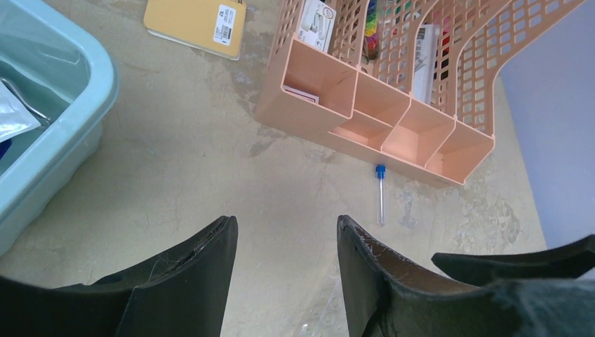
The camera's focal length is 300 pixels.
If paper is unrolled rightward across the image from beyond both, which of the test tube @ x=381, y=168 or the orange notepad vanishes under it first? the orange notepad
If you extend the line from the orange notepad through the test tube beyond the test tube, does it keep heading left or right horizontally? right
Treating the picture as a map oriented with north at the top, which is further south: the orange notepad or the test tube? the test tube
